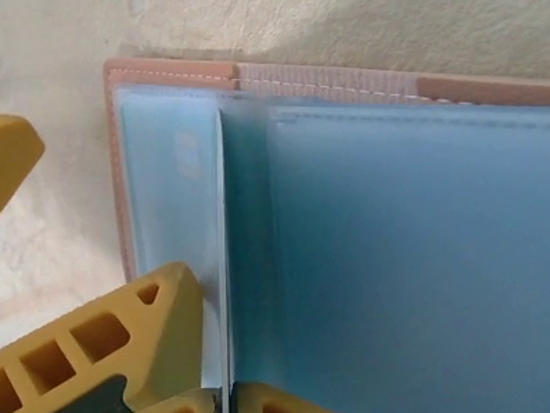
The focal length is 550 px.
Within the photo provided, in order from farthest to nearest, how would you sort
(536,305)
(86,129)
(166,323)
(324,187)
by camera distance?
1. (86,129)
2. (166,323)
3. (324,187)
4. (536,305)

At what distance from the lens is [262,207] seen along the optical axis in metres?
0.102

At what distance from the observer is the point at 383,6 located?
8.4 cm

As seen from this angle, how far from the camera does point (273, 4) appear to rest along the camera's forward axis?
0.102 m

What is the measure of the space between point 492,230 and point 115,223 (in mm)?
139

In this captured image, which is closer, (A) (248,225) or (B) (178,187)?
(A) (248,225)

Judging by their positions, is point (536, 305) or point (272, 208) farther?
point (272, 208)

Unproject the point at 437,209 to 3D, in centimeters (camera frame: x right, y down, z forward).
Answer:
(2.2, 0.0, 7.6)

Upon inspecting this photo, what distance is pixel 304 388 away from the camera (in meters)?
0.108

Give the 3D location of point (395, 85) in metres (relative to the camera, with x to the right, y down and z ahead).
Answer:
(0.018, -0.019, 0.086)

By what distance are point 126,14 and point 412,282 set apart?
10.7 cm

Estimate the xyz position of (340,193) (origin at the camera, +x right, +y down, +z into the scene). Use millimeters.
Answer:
(10, -2, 88)

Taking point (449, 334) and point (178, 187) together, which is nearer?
point (449, 334)

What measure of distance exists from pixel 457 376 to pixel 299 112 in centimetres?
4.8

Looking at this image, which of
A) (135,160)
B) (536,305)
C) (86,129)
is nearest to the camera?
(536,305)

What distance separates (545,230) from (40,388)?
8.9 centimetres

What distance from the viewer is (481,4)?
73 mm

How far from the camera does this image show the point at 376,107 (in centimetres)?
8.3

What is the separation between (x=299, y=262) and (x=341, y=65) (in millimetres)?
35

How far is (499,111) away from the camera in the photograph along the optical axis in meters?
0.069

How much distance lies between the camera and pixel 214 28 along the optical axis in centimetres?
11.7

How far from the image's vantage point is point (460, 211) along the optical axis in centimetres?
7.3

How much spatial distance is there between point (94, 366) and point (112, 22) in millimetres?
97
